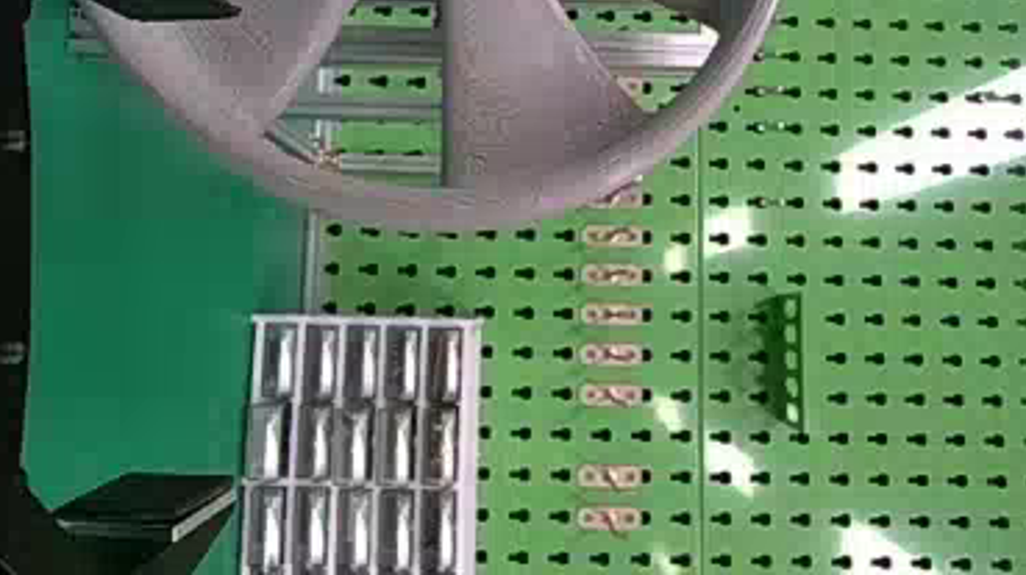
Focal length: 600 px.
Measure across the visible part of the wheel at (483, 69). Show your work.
Physical size ≈ 22.5 cm
Edge pixels: (134, 69), (743, 69)
Apparent size = 743 − 134 = 609 px
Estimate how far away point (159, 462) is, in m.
0.467
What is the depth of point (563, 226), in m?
0.779
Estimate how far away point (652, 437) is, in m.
0.750
